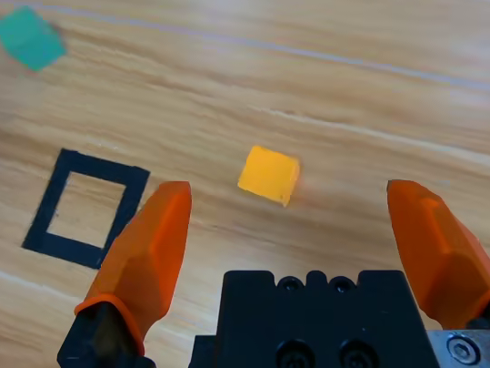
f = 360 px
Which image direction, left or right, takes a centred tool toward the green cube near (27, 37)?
left

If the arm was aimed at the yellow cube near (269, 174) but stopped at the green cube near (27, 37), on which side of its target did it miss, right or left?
left

